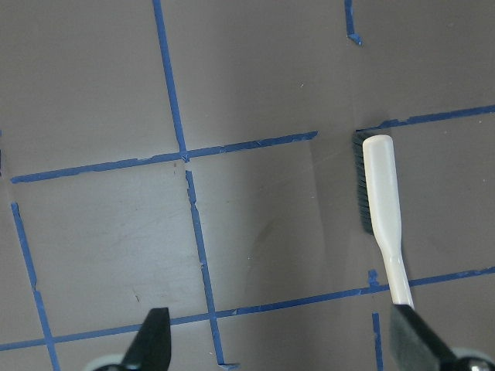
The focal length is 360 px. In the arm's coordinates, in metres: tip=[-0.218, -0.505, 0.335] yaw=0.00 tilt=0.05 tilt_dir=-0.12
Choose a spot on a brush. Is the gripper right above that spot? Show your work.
Brush: pixel (373, 150)
Where the gripper would land: (247, 199)
Offset right in the picture ≈ 0.158 m
Offset up in the picture ≈ 0.065 m
Picture right, in the arm's axes = (cos(yaw), sin(yaw)) = (cos(0.00), sin(0.00)) = (1.000, 0.000)
Picture up, in the arm's axes = (-sin(yaw), cos(yaw)) = (0.000, 1.000)
Move = offset right × picture right + offset up × picture up = 0.158 × (1.000, 0.000) + 0.065 × (0.000, 1.000) = (0.158, 0.065) m
New position = tip + move = (-0.218, -0.505) + (0.158, 0.065) = (-0.060, -0.440) m
Length of the move = √(0.158² + 0.065²) = 0.171 m
Lined up (within 0.02 m)? 0.171 ≥ 0.02, so no
